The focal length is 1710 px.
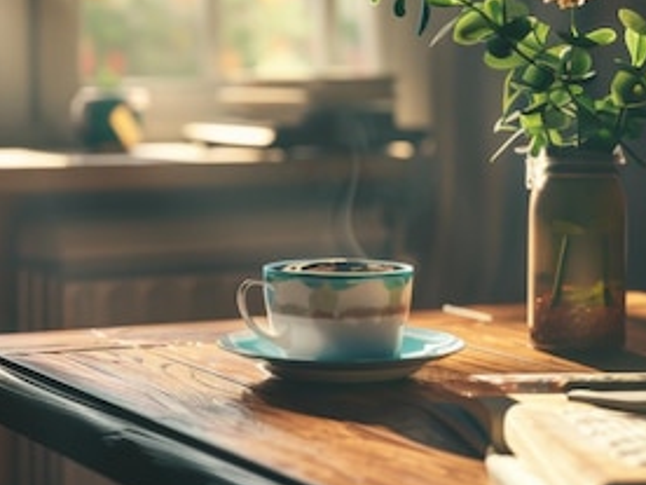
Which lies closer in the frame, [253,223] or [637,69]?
[637,69]

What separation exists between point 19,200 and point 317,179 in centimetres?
52

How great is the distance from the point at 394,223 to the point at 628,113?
1.68m

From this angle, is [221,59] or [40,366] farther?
[221,59]

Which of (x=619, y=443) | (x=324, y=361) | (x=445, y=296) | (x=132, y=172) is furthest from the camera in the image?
(x=445, y=296)

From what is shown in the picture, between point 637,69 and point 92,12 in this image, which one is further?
point 92,12

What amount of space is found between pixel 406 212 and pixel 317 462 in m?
2.10

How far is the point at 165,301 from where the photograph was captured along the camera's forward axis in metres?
2.88

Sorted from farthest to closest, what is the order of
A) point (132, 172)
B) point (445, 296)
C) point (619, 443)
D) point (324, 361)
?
point (445, 296)
point (132, 172)
point (324, 361)
point (619, 443)

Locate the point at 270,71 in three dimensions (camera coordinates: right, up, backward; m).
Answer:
(-0.10, 0.33, -3.29)

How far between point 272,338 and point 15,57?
177 cm

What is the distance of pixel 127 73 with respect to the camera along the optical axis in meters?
3.16

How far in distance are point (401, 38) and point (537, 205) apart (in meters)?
1.79

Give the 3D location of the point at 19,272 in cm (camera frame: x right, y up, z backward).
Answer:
(-50, -5, -279)

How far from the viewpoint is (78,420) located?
1195 millimetres

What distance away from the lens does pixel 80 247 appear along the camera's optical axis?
277cm

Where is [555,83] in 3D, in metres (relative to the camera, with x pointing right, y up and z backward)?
(0.19, 0.13, -1.43)

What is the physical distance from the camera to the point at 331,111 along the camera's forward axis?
2962mm

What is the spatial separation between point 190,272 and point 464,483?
1956 mm

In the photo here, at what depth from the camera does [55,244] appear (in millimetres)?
2755

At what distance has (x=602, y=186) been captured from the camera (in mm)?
1446

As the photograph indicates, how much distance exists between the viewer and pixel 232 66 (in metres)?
3.27

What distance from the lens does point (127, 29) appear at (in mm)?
3098
